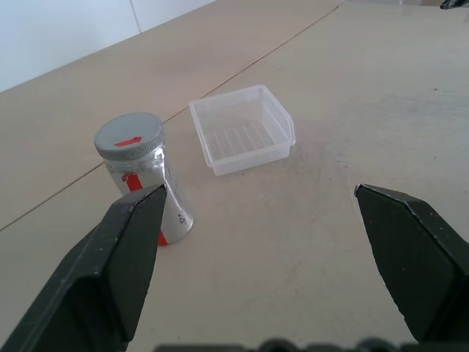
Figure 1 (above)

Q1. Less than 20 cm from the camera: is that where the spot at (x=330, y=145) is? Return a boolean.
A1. false

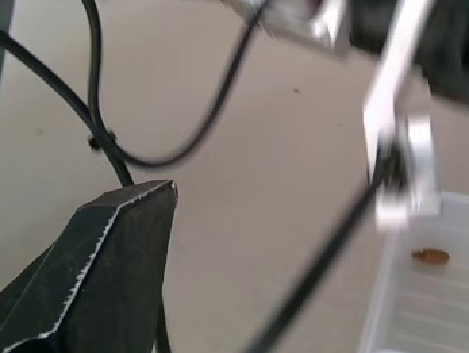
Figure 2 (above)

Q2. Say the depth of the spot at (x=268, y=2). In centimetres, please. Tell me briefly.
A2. Looks like 22.6 cm.

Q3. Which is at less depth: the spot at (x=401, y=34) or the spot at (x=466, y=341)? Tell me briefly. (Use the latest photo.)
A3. The spot at (x=401, y=34), it seems.

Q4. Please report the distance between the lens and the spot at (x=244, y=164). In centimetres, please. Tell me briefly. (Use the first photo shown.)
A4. It's about 31.8 cm away.

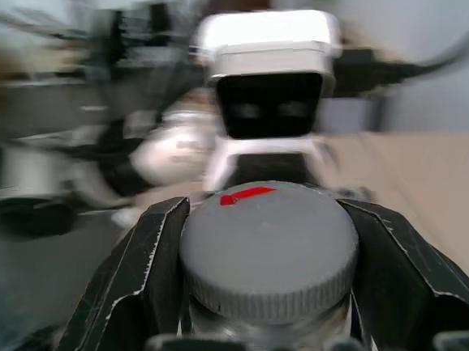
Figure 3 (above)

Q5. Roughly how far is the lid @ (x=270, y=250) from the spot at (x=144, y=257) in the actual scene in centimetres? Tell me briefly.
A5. Best guess: 3.0 cm.

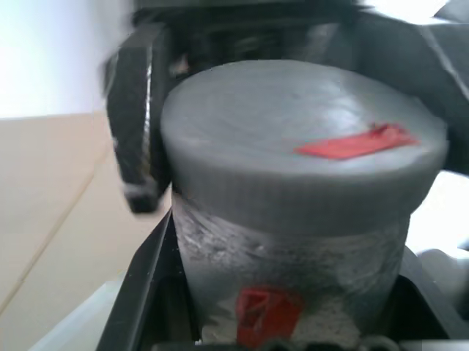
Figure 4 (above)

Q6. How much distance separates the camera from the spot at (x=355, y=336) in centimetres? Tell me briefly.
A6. I'd say 6.2 cm.

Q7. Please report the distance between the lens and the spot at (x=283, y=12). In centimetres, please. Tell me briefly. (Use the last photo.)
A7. Depth: 8.0 cm.

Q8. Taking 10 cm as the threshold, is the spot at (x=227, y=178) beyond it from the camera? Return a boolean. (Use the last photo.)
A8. false

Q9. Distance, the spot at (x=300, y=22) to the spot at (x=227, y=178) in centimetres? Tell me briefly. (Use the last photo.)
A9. It's about 5.7 cm.

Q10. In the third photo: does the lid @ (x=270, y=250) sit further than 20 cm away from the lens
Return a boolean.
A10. false

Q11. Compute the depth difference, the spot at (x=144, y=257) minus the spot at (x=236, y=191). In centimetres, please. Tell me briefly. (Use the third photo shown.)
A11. -3.7 cm, approximately.

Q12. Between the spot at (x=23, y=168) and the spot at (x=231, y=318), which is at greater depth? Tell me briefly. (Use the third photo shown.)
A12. The more distant is the spot at (x=23, y=168).

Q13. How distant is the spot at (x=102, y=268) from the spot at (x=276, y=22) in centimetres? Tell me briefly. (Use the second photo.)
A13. 19.0 cm

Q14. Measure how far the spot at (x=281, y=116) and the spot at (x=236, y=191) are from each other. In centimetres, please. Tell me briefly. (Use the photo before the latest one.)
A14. My estimate is 4.8 cm.

